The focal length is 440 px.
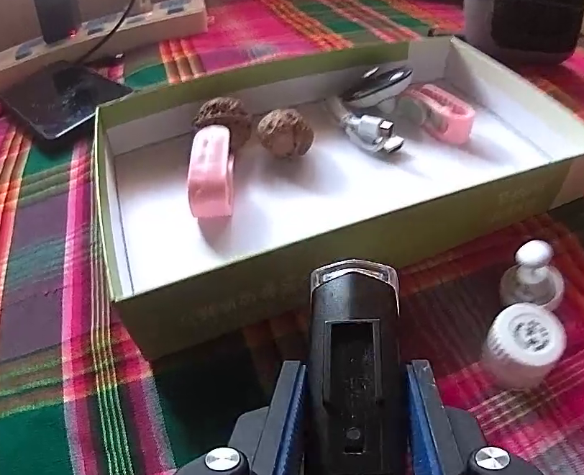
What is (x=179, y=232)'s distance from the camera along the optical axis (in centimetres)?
20.0

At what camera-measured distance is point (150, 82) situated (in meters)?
0.32

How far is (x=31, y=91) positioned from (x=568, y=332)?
41.8 centimetres

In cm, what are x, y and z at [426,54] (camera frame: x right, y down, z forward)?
(9.1, -13.0, 28.3)

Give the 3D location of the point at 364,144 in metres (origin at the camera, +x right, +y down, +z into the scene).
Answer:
(0.039, -0.051, 0.236)

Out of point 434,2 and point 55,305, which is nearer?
point 55,305

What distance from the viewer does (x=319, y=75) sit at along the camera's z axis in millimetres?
265

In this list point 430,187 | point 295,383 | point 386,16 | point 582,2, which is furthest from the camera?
point 386,16

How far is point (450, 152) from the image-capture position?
236mm

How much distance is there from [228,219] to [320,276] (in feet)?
0.28

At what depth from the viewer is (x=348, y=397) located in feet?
0.35

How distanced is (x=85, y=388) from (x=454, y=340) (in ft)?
0.46

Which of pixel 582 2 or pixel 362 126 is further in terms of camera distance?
pixel 582 2

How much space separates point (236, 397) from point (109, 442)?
1.95 inches

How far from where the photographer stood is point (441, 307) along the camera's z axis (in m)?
0.16

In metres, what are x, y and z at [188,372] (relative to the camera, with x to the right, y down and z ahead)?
(-0.038, 0.048, 0.152)

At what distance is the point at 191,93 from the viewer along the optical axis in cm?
24.3

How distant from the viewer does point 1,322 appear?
0.17 m

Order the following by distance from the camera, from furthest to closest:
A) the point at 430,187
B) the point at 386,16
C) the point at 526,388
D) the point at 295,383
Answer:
the point at 386,16 > the point at 430,187 > the point at 526,388 > the point at 295,383

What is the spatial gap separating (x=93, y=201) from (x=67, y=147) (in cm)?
7.3

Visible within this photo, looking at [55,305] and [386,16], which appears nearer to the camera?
[55,305]

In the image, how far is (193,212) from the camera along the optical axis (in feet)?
0.64
